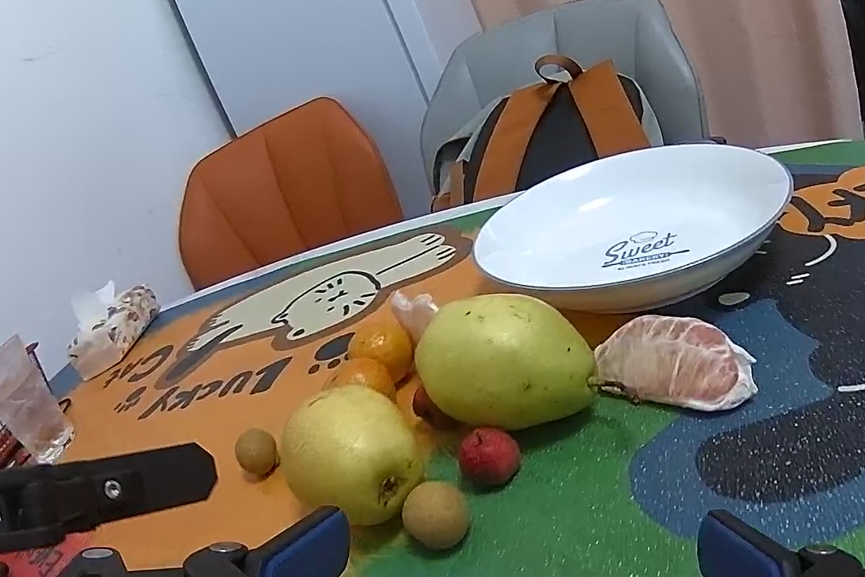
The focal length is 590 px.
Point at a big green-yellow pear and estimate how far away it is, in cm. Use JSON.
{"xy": [500, 360], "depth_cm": 24.9}
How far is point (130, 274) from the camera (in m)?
0.970
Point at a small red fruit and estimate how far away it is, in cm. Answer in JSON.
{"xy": [486, 454], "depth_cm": 25.0}
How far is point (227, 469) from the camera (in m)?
0.345
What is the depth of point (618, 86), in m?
0.727
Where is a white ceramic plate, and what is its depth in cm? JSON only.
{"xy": [632, 231], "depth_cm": 40.0}
